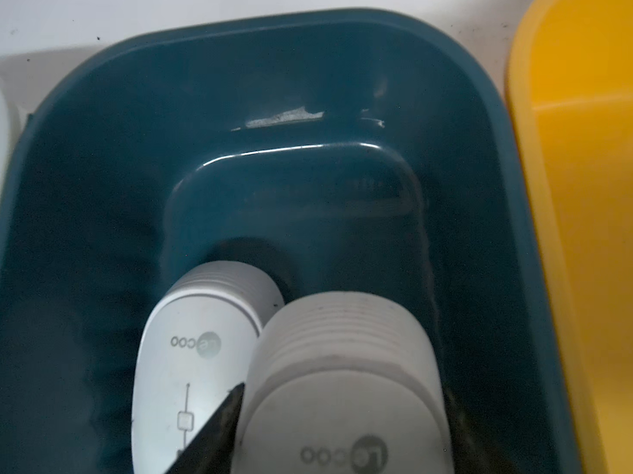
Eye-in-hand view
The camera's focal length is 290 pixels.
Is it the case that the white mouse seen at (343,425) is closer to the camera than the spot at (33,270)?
yes

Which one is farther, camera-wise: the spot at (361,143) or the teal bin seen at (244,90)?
the spot at (361,143)

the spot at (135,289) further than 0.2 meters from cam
no

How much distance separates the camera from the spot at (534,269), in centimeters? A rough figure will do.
7 centimeters

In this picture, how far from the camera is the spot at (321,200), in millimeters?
152 millimeters

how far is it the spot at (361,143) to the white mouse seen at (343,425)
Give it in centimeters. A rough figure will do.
12 centimeters

